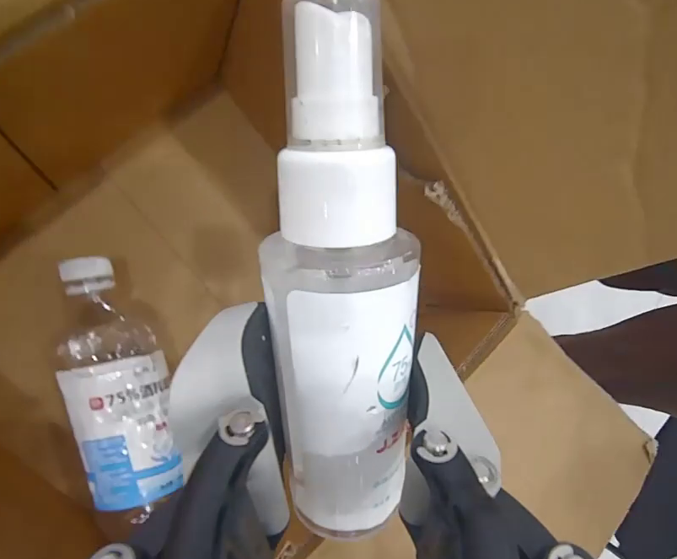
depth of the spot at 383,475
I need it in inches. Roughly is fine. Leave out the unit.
5

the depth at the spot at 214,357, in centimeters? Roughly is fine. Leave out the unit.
11

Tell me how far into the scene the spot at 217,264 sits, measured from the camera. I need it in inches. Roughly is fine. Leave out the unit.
13

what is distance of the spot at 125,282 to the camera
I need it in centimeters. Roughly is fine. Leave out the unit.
29

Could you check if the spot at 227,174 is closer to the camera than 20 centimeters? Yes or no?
no

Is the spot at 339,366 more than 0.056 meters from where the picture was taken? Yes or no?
yes

